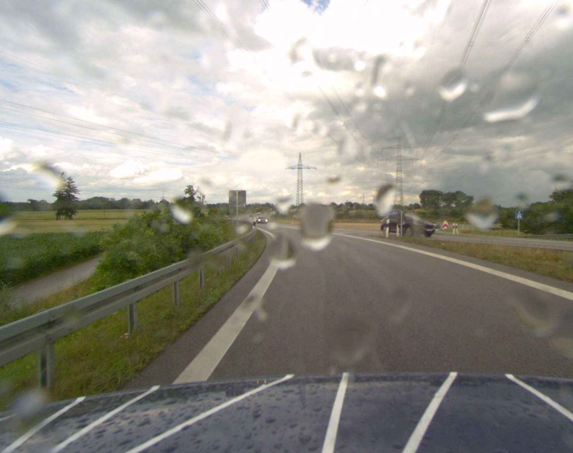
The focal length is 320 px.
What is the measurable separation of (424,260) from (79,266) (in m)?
35.3

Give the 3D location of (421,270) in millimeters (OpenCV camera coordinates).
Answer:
(3558, 1161, 7809)

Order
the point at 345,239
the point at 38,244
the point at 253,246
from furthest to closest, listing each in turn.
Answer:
the point at 38,244
the point at 345,239
the point at 253,246

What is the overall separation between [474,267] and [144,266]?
29.8 feet

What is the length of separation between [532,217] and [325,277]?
55.1 metres

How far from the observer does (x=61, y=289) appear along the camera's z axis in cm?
2465

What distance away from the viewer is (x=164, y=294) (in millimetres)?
5354

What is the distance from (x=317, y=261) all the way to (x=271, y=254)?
9.99ft

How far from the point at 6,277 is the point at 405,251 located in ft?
96.1

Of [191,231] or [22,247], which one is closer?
[191,231]

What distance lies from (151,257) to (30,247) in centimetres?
3607

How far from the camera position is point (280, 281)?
7999 mm

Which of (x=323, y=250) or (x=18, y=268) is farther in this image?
(x=18, y=268)

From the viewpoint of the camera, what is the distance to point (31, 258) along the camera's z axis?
32.0 meters

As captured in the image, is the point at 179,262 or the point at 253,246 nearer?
the point at 179,262

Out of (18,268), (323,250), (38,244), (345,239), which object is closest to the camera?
(323,250)

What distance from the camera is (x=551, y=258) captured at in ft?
28.0

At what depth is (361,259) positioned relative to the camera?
10.4 m

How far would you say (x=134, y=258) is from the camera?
944cm

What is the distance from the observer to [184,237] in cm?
1267

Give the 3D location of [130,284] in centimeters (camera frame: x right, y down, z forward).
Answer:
(-407, 156, 974)

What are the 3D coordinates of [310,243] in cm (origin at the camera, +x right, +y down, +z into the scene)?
(143, 89, 1687)

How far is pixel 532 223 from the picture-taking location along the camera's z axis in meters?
44.9
